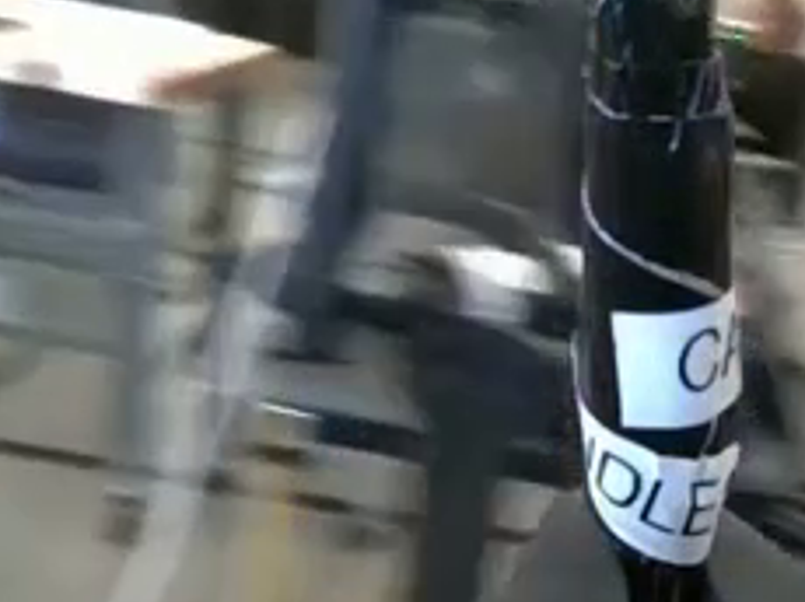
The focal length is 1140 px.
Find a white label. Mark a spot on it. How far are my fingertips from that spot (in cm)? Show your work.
Where the fingertips would meet: at (654, 552), depth ≈ 11.0 cm
White label: at (659, 495), depth ≈ 8.6 cm
Forward = object depth − fingertip depth = 8.6 − 11.0 = -2.4 cm
Right of the fingertips ≈ -0.2 cm
Down from the fingertips ≈ -0.8 cm
Total distance = √(forward² + right² + down²) = √((-2.4)² + (-0.2)² + (-0.8)²) = 2.5 cm
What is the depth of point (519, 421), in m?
0.452
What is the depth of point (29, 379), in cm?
306.9
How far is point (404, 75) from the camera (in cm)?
94.4
